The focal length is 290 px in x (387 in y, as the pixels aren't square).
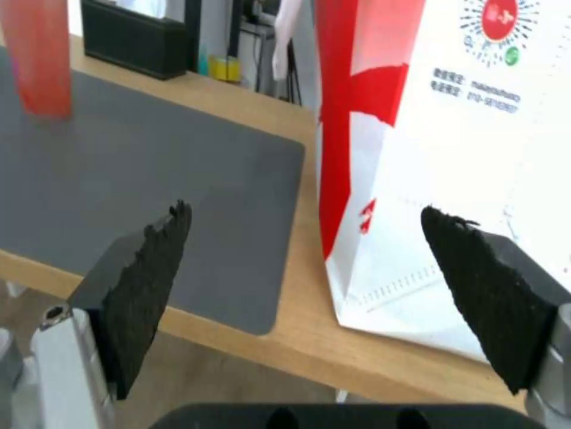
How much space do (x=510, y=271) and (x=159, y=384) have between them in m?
1.111

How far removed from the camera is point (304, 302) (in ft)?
0.859

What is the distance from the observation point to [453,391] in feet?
0.750

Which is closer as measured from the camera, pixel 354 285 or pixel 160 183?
pixel 354 285

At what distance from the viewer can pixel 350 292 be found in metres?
0.234

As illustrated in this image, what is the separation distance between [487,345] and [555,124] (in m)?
0.156

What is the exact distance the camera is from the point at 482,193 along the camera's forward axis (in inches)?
7.81

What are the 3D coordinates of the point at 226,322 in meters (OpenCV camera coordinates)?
(-0.046, 0.064, 0.226)

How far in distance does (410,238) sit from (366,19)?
0.404 ft

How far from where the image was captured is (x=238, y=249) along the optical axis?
0.295 m

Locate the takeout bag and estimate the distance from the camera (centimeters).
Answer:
[476, 149], 19.2 centimeters

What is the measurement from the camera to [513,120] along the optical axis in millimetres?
184

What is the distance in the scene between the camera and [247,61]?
177.6cm

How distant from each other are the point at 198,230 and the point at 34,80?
11.31 inches

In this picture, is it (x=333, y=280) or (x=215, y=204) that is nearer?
(x=333, y=280)

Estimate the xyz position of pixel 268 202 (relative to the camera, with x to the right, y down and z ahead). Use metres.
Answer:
(-0.022, -0.010, 0.375)

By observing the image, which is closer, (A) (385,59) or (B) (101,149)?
(A) (385,59)

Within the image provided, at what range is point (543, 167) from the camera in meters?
0.188
